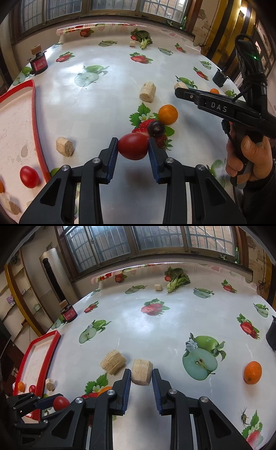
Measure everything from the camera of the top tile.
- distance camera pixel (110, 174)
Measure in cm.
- 7.2 centimetres
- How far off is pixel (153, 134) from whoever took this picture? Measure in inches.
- 6.0 inches
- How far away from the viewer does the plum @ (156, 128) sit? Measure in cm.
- 15.3 centimetres
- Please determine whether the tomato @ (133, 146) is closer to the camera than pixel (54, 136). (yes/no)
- yes
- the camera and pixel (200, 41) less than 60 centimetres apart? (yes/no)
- no
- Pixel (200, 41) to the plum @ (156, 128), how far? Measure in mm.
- 1573 millimetres
